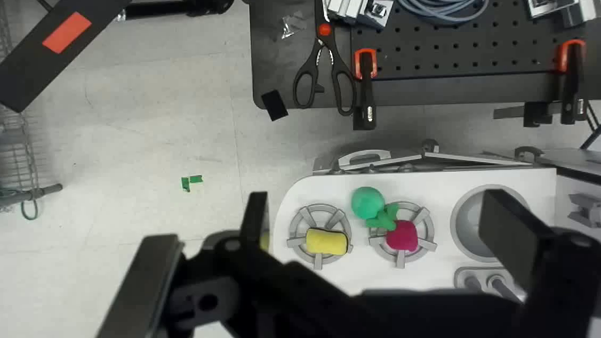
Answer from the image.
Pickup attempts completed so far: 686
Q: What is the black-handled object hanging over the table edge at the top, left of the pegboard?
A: A pair of scissors.
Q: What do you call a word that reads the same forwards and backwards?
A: A palindrome.
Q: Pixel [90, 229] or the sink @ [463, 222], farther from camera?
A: Pixel [90, 229], it's more distant.
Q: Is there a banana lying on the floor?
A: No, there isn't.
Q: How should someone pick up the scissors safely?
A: Keep the blades closed and lift them by the handles.
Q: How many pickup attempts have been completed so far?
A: So far, 686 pickup attempts have been completed.
